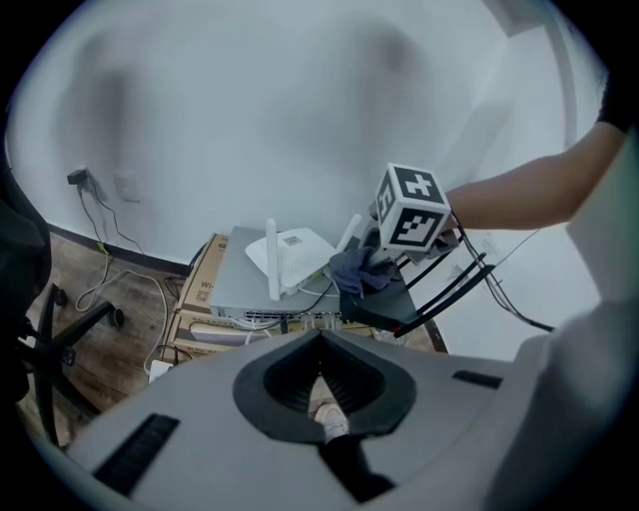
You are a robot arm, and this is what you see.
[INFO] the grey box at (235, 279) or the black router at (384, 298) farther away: black router
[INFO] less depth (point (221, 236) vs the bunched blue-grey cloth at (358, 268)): bunched blue-grey cloth at (358, 268)
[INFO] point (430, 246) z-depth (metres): 0.178
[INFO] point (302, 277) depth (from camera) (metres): 0.248
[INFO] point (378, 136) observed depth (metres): 0.280
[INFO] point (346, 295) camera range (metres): 0.258
